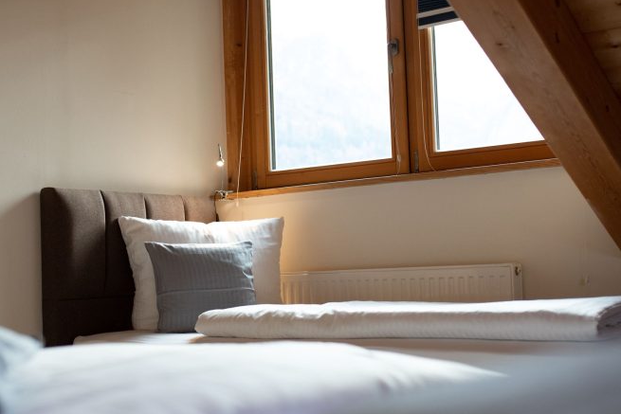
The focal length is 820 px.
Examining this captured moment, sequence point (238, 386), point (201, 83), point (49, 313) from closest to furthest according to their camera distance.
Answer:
point (238, 386) → point (49, 313) → point (201, 83)

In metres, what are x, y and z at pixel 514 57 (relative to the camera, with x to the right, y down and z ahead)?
(0.55, -0.41, 2.30)

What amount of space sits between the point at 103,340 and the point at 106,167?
93 cm

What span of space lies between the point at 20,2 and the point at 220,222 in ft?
3.93

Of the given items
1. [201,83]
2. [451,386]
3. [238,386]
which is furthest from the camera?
[201,83]

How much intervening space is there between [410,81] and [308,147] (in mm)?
605

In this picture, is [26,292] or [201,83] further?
[201,83]

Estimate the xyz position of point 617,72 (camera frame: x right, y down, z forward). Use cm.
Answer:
(92, -40, 256)

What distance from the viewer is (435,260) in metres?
3.33

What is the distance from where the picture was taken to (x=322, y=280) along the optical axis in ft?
11.6

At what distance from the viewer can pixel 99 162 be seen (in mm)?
3365

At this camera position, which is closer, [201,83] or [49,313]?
[49,313]

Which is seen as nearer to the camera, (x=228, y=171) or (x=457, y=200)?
(x=457, y=200)

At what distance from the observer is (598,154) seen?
2524 mm

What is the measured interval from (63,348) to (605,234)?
2.27m

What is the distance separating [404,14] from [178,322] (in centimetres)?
167

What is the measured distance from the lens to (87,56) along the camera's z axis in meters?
3.37

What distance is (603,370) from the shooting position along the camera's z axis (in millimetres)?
648

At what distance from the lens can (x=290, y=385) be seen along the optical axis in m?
0.79

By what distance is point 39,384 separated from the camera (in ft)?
2.70

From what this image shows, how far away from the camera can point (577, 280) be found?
3019mm

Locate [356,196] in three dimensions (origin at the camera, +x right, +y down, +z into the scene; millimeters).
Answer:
(198, -44, 3559)

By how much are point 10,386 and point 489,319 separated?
4.47 feet
